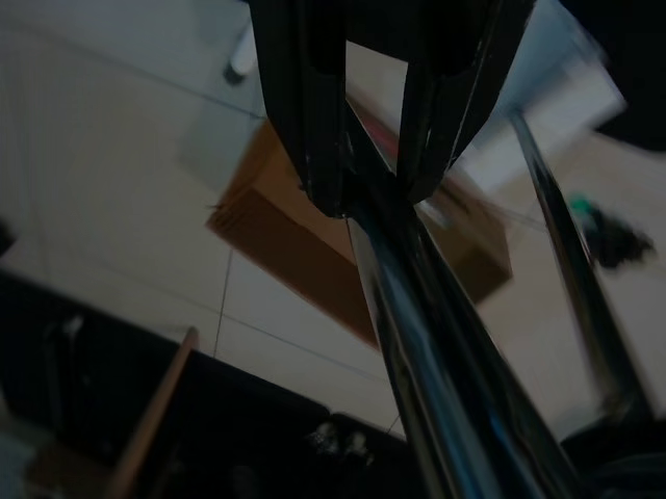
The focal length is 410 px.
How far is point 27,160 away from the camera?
886 mm

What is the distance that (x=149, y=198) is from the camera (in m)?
0.86

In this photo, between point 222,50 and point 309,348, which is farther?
point 309,348

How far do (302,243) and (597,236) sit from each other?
0.48 metres

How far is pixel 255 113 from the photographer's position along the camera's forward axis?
0.72 meters

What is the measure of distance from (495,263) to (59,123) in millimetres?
877

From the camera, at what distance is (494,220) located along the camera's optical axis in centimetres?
68.6

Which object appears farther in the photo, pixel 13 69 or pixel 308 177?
pixel 13 69

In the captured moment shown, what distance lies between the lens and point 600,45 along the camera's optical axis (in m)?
0.55

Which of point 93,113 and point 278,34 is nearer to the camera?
point 278,34

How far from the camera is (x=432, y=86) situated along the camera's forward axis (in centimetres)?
6.9

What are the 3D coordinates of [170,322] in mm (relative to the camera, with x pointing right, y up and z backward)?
(-419, -173, -1048)

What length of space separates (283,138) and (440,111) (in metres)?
0.03

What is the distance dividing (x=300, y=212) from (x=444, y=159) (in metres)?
0.69

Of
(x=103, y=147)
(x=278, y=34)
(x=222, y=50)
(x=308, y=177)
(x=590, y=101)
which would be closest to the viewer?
(x=278, y=34)

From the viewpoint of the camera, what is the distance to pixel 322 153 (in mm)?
79

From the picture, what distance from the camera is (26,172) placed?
901 mm

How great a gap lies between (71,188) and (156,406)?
515 mm

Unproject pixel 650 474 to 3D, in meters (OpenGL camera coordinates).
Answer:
(0.074, -0.051, -0.095)

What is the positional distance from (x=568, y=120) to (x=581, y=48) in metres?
0.09

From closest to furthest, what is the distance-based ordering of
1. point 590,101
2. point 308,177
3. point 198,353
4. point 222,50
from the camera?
point 308,177, point 590,101, point 222,50, point 198,353

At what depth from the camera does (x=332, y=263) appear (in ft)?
2.52

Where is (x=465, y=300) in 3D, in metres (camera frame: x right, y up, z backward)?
(0.027, -0.009, -0.085)
